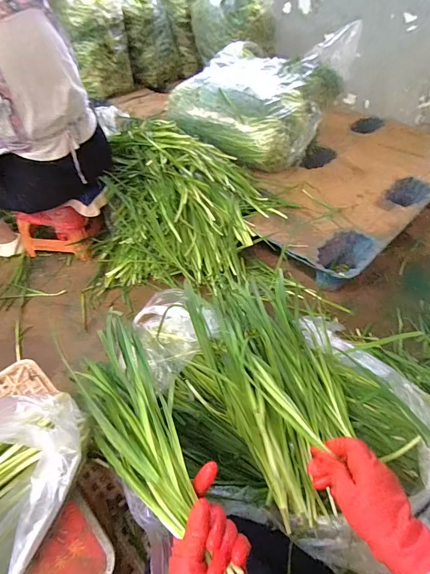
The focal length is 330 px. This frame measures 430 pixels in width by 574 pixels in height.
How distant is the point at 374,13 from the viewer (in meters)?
1.433

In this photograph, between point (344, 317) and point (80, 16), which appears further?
point (80, 16)

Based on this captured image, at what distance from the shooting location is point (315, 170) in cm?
135.4

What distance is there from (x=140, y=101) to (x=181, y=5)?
1.525 feet

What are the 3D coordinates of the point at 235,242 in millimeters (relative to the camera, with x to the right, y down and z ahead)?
(64, -140, 1081)

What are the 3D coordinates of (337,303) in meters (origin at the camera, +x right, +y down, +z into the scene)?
(0.375, 0.054, 1.020)

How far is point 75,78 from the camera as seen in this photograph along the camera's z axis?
89.4cm

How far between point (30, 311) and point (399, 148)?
1546 mm

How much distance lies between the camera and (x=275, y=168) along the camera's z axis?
1.252 m

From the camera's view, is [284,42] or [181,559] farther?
[284,42]

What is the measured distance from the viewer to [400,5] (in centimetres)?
135.9

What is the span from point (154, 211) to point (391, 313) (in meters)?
0.789

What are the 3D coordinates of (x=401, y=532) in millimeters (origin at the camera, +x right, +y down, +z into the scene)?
(180, 237, 304)

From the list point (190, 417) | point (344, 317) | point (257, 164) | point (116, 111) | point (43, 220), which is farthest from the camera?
point (116, 111)

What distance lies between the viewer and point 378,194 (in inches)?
46.92

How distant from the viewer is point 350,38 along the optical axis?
46.89 inches

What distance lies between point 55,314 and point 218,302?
1.915ft

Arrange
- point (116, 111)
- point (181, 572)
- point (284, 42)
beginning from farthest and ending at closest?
point (284, 42) → point (116, 111) → point (181, 572)

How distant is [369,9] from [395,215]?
37.70 inches

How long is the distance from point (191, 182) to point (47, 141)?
1.335ft

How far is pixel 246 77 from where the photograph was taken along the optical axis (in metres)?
1.271

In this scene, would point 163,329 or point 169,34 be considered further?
point 169,34

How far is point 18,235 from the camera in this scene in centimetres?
117.9
